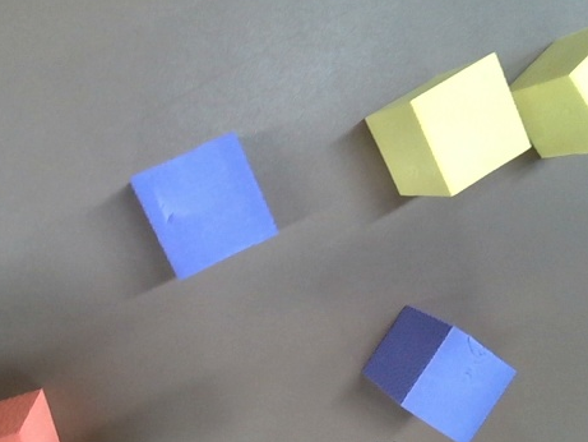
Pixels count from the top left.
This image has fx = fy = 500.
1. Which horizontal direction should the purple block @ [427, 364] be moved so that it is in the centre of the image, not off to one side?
left
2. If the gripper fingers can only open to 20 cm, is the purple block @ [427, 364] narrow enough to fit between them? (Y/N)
Y
